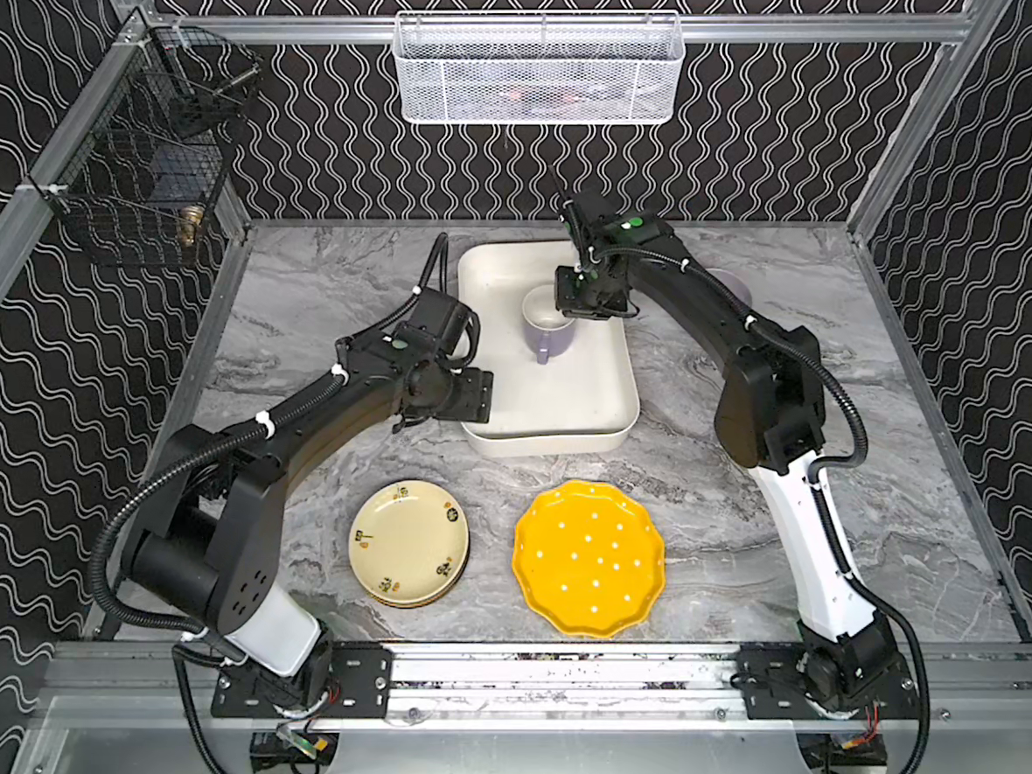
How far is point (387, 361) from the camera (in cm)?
63.0
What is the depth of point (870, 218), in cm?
121.8
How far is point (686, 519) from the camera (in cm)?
88.6
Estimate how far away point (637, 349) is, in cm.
105.9
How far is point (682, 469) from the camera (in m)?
0.931
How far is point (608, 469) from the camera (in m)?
0.927
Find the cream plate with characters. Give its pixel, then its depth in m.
(405, 524), 0.855 m
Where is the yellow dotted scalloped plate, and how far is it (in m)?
(595, 536), 0.859 m
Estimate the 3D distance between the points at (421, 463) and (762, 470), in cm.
48.0
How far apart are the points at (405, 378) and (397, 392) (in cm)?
1.6
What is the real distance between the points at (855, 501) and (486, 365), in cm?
56.0
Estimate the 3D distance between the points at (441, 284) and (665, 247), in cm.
27.8
